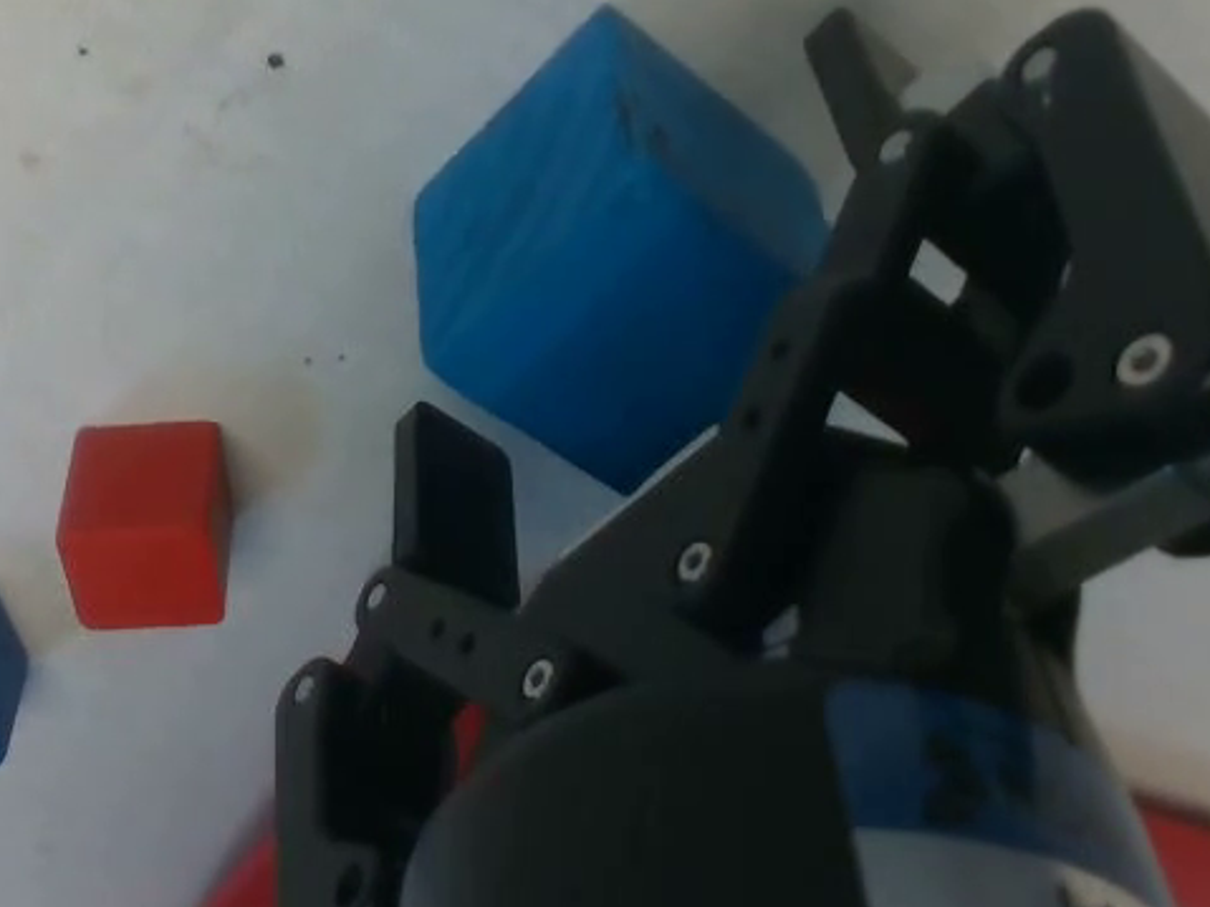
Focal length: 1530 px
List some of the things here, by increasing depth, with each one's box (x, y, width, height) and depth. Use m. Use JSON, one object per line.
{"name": "large blue cube", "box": [414, 8, 415, 485], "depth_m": 0.223}
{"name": "small red cube", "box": [58, 422, 174, 207], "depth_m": 0.287}

